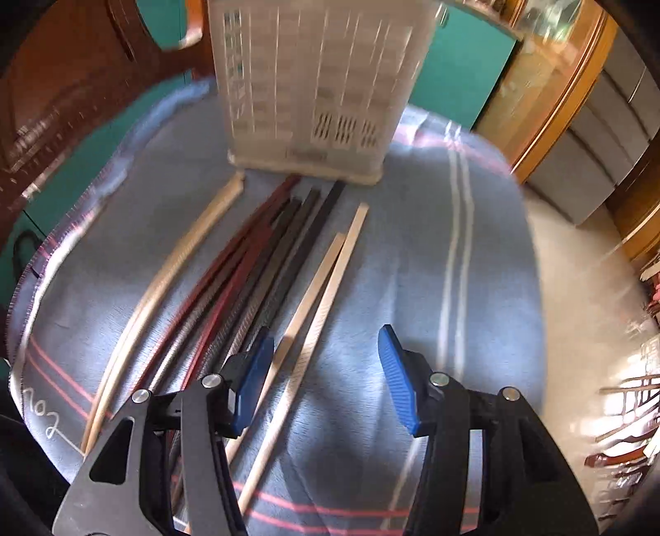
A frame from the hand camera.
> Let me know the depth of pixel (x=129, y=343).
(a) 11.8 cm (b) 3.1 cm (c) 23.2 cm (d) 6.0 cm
(a)
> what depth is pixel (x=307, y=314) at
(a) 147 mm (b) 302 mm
(a)
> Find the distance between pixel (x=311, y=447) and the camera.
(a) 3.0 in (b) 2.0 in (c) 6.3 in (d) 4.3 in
(d)
